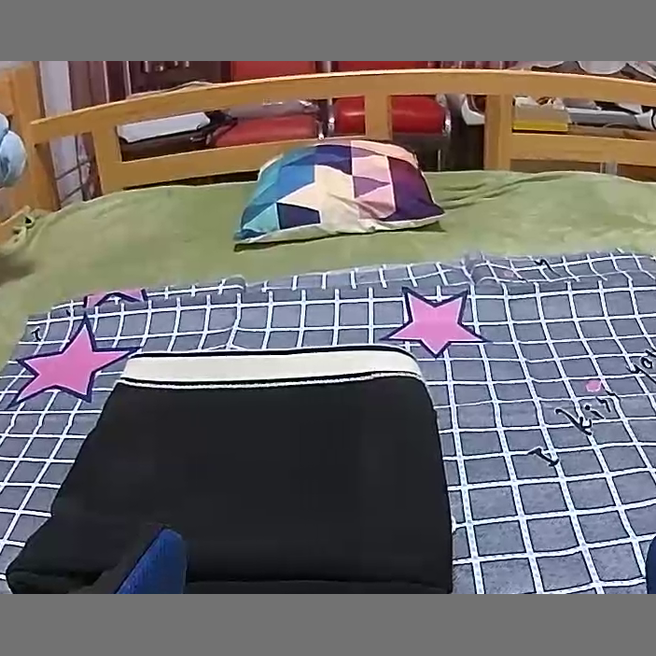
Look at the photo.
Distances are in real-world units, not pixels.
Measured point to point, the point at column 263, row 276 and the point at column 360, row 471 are 52.2 centimeters apart.
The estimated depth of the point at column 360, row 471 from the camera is 43.2 centimeters.
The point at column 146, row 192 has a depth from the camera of 130.4 centimeters.
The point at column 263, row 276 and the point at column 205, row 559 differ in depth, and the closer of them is the point at column 205, row 559.
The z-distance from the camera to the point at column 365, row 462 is 43.7 centimeters.
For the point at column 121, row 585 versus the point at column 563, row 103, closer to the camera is the point at column 121, row 585.
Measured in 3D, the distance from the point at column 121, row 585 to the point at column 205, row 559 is 30.0 centimeters.
